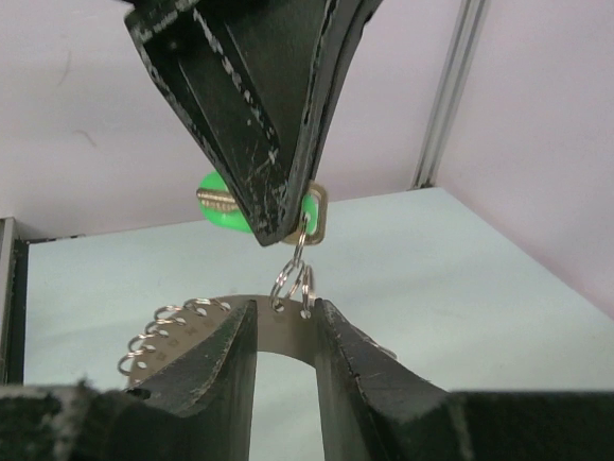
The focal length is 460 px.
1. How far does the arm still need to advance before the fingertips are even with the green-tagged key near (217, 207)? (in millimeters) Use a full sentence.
The axial distance from the jaws to the green-tagged key near (217, 207) is 44 mm.
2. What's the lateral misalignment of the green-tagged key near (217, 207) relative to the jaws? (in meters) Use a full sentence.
The arm's lateral step to align the jaws with the green-tagged key near (217, 207) is 0.026 m left.
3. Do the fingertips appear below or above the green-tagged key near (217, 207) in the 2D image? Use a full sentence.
In the 2D image, the fingertips are below the green-tagged key near (217, 207).
